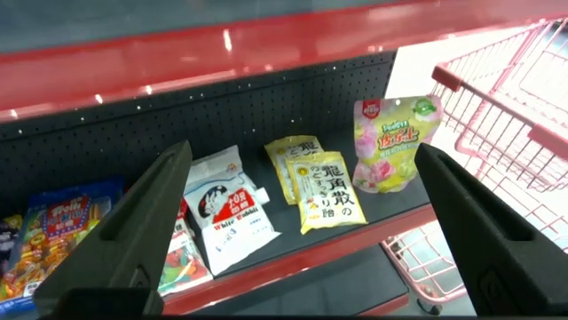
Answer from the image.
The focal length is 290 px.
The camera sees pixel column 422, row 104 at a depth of 542 mm.
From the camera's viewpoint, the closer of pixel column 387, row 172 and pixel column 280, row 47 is pixel column 280, row 47.
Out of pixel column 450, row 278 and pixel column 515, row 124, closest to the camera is pixel column 515, row 124.
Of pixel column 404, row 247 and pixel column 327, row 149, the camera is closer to pixel column 327, row 149.
